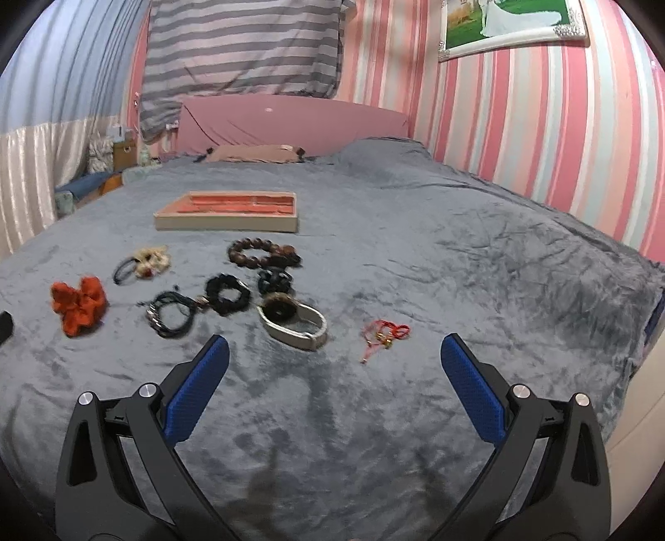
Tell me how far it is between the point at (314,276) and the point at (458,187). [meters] about 0.607 m
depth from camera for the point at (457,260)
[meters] about 0.471 m
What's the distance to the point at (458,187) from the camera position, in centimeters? about 73.0 cm
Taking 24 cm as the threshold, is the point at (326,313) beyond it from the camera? yep
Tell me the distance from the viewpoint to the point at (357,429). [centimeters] about 18.0 cm
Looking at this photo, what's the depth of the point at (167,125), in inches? about 64.5 in
